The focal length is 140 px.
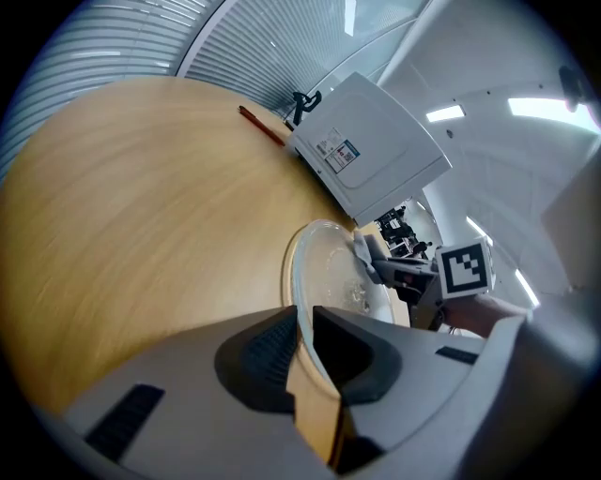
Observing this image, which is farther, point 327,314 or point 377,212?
point 377,212

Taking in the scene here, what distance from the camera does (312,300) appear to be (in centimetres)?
13.3

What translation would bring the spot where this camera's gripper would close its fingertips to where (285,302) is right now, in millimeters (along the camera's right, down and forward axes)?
(-22, 3, 9)

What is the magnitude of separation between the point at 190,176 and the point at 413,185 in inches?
13.61

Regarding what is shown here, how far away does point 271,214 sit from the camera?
16.0 centimetres

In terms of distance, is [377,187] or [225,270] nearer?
[225,270]

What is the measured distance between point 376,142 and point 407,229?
3.696 metres

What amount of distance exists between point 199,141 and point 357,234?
291 mm

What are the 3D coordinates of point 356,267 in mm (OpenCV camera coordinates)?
(88, 45, 215)

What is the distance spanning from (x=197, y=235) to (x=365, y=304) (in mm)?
215

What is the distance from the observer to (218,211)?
11.2 centimetres

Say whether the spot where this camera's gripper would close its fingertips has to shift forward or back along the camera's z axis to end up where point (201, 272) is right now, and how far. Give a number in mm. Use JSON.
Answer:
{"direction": "back", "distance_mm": 29}

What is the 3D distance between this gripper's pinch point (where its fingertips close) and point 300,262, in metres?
0.049

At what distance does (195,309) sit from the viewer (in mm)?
67

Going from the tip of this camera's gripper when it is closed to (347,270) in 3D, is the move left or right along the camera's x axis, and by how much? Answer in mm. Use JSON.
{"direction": "right", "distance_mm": 58}

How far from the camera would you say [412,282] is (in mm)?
184

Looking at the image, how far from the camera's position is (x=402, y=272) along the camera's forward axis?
0.196m

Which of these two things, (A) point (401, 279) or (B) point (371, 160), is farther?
(B) point (371, 160)

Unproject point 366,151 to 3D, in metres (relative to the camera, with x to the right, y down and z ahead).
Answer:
(0.134, -0.181, 0.248)

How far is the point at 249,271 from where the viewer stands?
0.106 metres

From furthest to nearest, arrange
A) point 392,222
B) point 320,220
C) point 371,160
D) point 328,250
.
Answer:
point 392,222
point 371,160
point 320,220
point 328,250

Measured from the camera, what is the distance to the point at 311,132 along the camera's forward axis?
0.949 ft

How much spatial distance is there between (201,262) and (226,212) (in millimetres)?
53

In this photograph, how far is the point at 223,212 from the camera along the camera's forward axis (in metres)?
0.116

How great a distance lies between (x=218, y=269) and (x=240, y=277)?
0.017 m

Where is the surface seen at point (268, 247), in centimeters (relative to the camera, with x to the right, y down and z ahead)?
(-3.1, 0.8, 13.1)

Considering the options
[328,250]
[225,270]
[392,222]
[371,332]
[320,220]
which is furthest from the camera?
[392,222]
